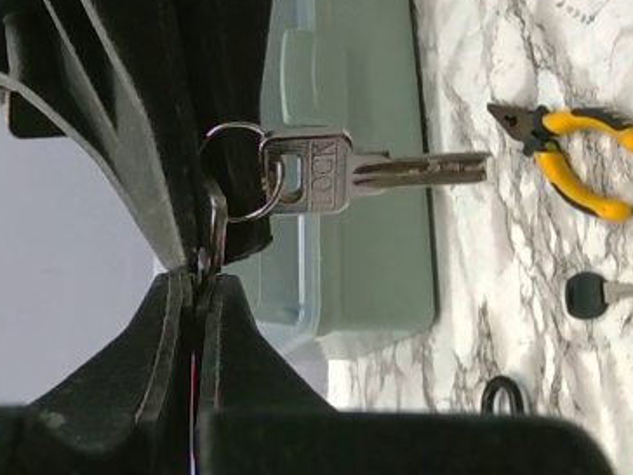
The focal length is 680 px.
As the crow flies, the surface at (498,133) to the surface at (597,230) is 5 inches.
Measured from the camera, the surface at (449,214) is 22 inches away.
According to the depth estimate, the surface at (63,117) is 6 inches from the camera.
